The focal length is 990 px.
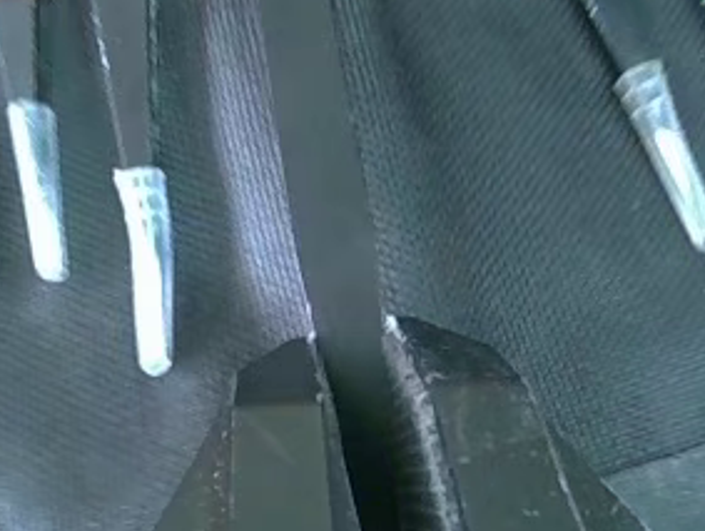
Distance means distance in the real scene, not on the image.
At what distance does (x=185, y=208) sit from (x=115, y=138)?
13 millimetres

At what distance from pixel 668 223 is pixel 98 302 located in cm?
7.1

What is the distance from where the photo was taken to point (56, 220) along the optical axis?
0.392ft

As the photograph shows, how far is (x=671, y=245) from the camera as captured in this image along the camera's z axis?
125 millimetres

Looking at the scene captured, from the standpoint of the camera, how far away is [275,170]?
118 millimetres

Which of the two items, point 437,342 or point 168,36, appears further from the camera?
point 168,36

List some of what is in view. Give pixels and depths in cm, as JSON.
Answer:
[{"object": "tweezer", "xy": [312, 170], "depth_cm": 10.4}]

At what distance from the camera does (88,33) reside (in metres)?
0.13

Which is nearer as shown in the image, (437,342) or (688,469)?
(437,342)

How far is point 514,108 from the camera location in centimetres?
12.8

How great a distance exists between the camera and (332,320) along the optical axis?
96mm

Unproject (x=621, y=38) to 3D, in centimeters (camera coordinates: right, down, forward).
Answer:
(3.4, -2.9, 13.0)

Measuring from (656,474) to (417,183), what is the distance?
43 mm

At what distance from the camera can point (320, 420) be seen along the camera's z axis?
0.244ft

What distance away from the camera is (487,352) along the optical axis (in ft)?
0.28

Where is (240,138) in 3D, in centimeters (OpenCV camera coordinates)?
(-1.4, -1.6, 12.1)
